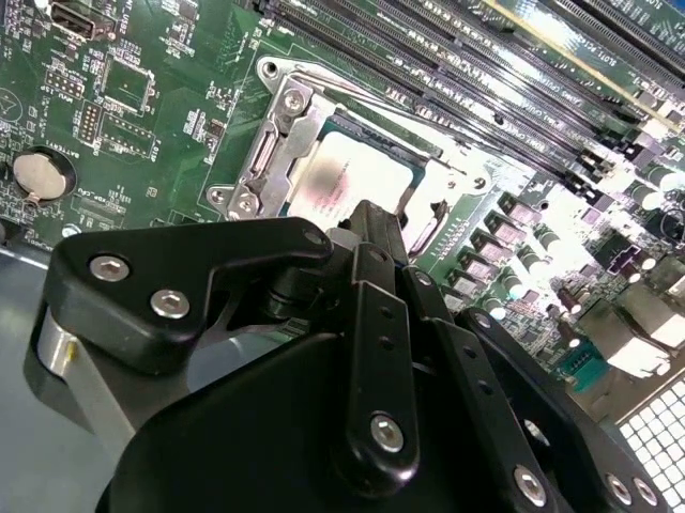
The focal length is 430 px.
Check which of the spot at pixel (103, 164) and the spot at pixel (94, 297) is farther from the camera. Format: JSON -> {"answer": "spot at pixel (103, 164)"}
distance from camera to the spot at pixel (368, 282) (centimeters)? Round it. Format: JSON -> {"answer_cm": 10}
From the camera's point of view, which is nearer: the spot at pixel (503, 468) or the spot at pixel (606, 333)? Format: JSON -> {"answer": "spot at pixel (503, 468)"}
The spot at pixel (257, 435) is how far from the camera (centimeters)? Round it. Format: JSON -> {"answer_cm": 6}
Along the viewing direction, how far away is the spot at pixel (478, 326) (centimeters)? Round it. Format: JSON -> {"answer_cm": 12}
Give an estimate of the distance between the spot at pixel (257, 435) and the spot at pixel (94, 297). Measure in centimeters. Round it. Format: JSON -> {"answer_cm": 3}
